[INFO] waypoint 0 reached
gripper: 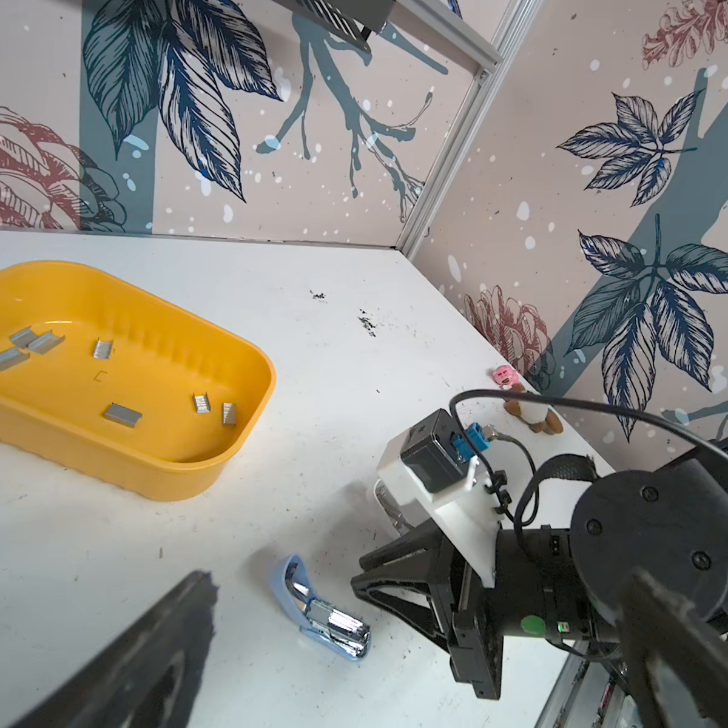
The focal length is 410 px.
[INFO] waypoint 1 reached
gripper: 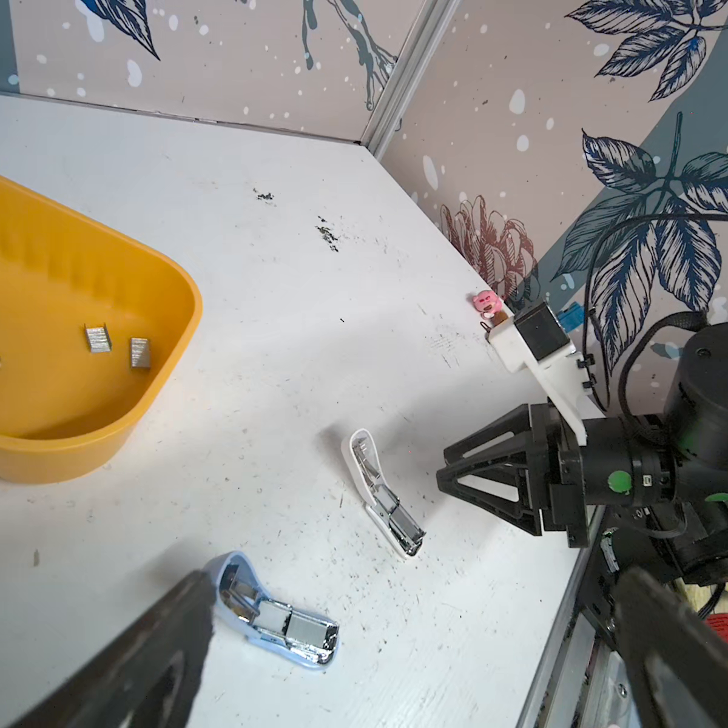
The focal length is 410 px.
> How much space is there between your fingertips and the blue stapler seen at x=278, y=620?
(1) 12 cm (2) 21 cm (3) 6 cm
(2) 21 cm
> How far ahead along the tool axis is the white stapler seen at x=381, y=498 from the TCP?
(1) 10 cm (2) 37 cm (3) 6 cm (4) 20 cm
(4) 20 cm
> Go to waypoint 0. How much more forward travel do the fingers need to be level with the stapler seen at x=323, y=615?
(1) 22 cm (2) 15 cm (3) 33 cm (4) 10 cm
(2) 15 cm
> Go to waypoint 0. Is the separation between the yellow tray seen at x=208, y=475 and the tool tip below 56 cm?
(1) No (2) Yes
(2) Yes
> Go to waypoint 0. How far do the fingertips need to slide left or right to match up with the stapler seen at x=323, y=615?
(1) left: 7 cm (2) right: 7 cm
(1) left: 7 cm
